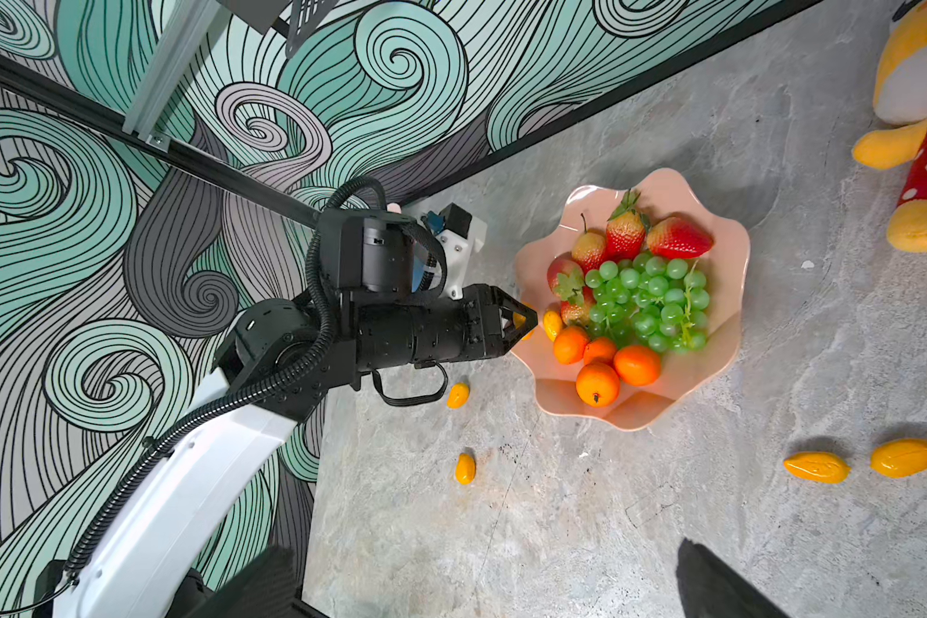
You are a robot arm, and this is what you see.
- Without any mirroring error, which side of the gripper does the tangerine located at (x=636, y=361) show up on in the camera image, right or left?
- Right.
- For the longest reach from an image edge to the tangerine located at (x=636, y=361), should the arm enter from the right or left edge?
- Left.
